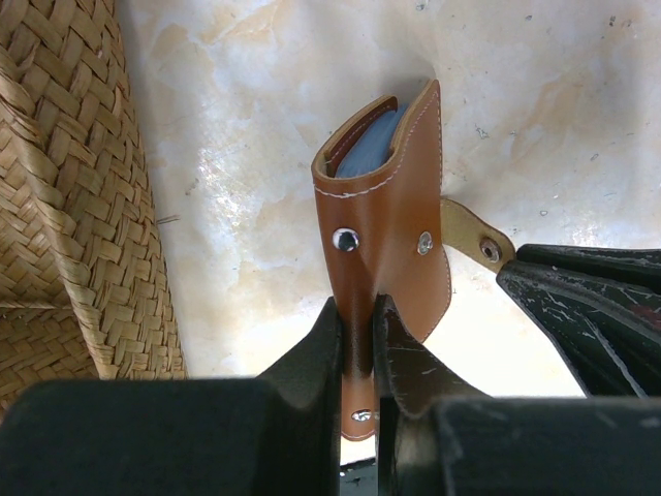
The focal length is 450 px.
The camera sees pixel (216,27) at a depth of 0.15m.
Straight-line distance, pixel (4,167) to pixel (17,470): 0.18m.
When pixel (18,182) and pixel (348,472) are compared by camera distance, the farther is pixel (348,472).
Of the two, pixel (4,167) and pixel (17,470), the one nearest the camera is pixel (17,470).
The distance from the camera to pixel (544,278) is 0.14m.
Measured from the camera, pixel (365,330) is 0.13m away.
